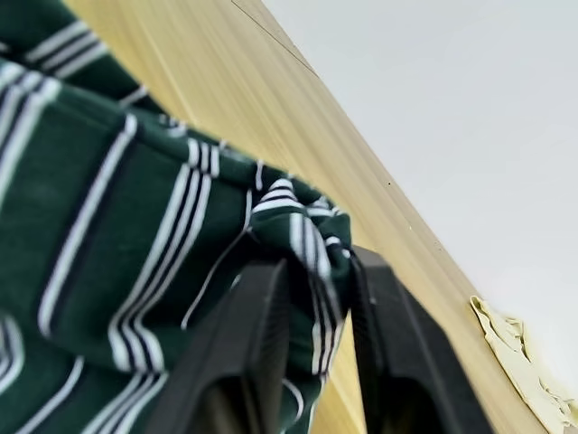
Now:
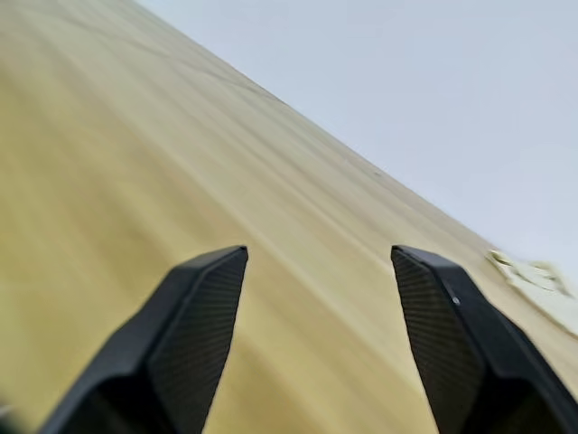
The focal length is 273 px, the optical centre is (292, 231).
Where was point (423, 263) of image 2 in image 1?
on the gripper
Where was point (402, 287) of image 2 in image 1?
on the gripper
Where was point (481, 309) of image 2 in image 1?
on the gripper
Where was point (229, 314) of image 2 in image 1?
on the gripper
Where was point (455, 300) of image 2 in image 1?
on the gripper
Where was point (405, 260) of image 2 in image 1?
on the gripper
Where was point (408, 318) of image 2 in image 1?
on the gripper
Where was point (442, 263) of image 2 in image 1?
on the gripper
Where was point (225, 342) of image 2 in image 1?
on the gripper
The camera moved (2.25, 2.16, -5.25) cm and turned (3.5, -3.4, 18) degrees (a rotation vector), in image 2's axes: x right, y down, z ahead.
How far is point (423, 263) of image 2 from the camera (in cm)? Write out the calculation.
Same point in image 1: it moves with the camera, so can't triangulate
Estimated depth ≈ 7.5 cm
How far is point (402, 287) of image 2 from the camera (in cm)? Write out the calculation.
Same point in image 1: it moves with the camera, so can't triangulate
Estimated depth ≈ 9.0 cm
